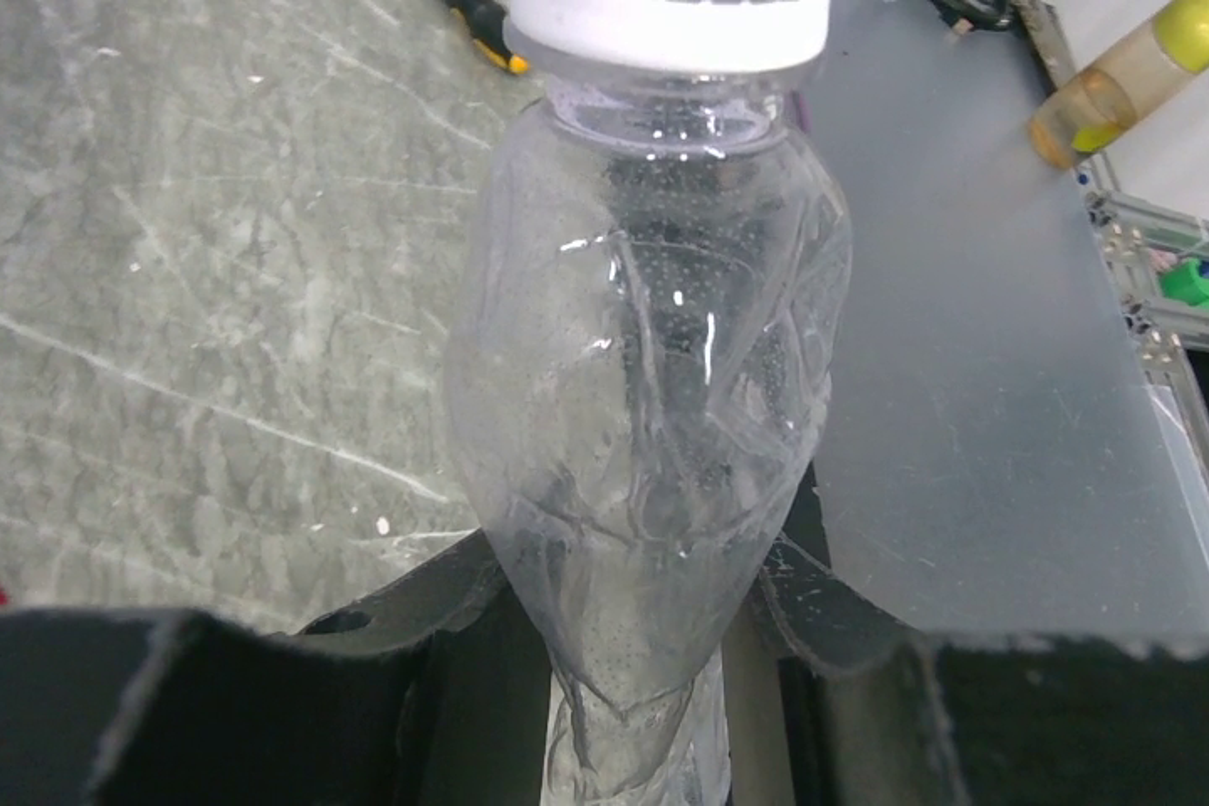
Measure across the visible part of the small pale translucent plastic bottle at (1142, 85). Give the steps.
Physical size ≈ 7.2 cm
Opposite edges: (1112, 46), (1159, 107)
Apparent size = √((1159 − 1112)² + (107 − 46)²) = 77 px
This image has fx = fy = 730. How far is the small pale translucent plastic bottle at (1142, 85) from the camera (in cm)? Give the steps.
Depth = focal length × physical size / apparent size = 730 × 7.2 / 77 = 68.3 cm
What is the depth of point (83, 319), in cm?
32.8
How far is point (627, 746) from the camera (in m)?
0.092
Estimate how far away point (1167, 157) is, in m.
0.777
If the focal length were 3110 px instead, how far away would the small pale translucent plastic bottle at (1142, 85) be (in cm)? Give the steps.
Depth = focal length × physical size / apparent size = 3110 × 7.2 / 77 = 290.8 cm
